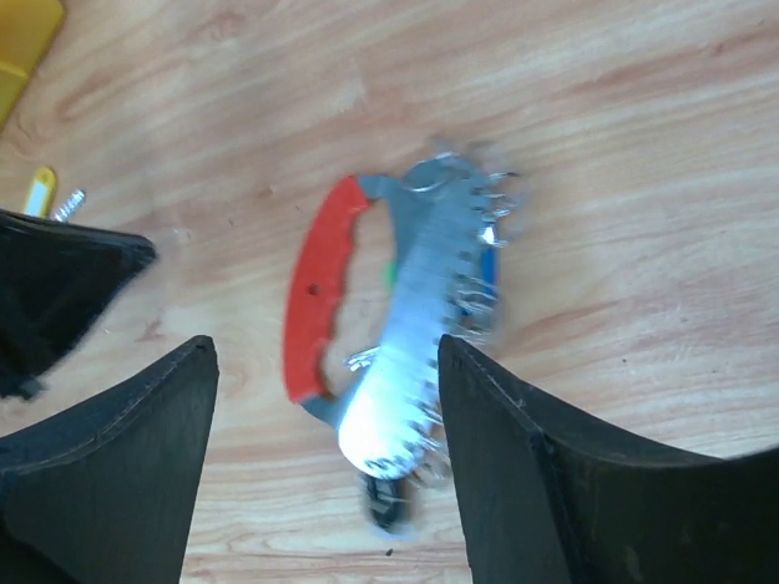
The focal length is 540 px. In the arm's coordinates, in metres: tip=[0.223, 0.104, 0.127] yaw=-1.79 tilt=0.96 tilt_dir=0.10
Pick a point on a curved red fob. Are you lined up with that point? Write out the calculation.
Curved red fob: at (315, 290)
Spot straight below the gripper: (413, 324)
Offset right in the image ~ -0.053 m
Offset up in the image ~ 0.016 m
Image right, in the arm's axes = (cos(yaw), sin(yaw)) = (cos(-1.79), sin(-1.79)) = (-0.217, -0.976)
Image up, in the arm's axes = (-sin(yaw), cos(yaw)) = (0.976, -0.217)
Move = offset right * image right + offset up * image up = -0.053 * (-0.217, -0.976) + 0.016 * (0.976, -0.217) = (0.027, 0.048) m
New position = tip + move = (0.223, 0.104) + (0.027, 0.048) = (0.250, 0.152) m
Length of the move = sqrt(0.027**2 + 0.048**2) = 0.055 m
Lined up (within 0.02 m)? 0.055 >= 0.02, so no
